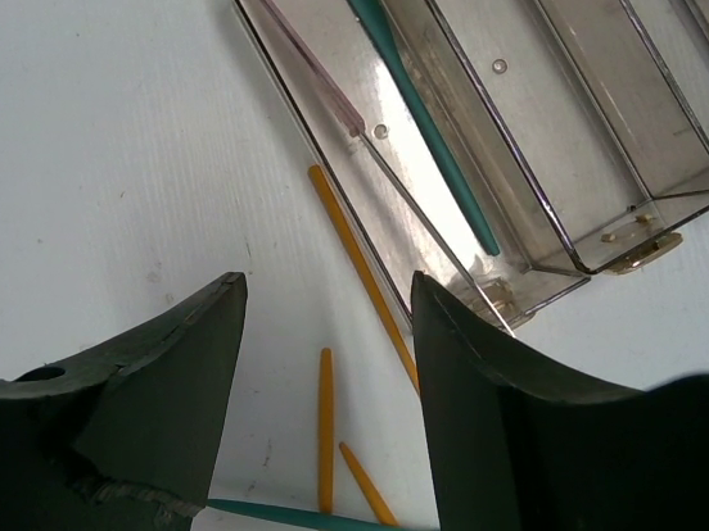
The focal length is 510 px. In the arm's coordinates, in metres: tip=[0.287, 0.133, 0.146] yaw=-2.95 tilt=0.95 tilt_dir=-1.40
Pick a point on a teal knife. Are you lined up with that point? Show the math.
Teal knife: pixel (412, 108)
Where the gripper would land if it went straight down: (329, 274)
Gap right in the picture ≈ 0.046 m
Gap up in the picture ≈ 0.094 m
Picture right, in the arm's axes = (cos(yaw), sin(yaw)) = (cos(-2.95), sin(-2.95)) = (-0.982, -0.190)
Picture up, in the arm's axes = (-sin(yaw), cos(yaw)) = (0.190, -0.982)
Move = gap right * picture right + gap up * picture up = 0.046 * (-0.982, -0.190) + 0.094 * (0.190, -0.982) = (-0.027, -0.101) m
Goal = tip + move = (0.287, 0.133) + (-0.027, -0.101) = (0.260, 0.032) m
Distance to move = sqrt((-0.027)^2 + (-0.101)^2) = 0.105 m
Lined up (within 0.02 m)? 0.105 >= 0.02, so no
